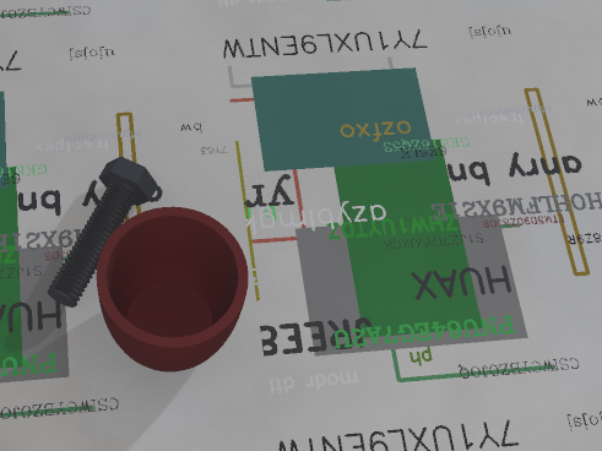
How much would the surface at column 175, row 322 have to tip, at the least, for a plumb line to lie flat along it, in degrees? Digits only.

90

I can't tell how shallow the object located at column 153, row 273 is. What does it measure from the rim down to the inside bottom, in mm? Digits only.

44

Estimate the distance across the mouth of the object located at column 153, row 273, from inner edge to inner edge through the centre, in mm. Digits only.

42

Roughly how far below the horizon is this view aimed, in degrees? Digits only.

64

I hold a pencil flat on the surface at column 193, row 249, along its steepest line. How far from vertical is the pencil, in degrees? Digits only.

6

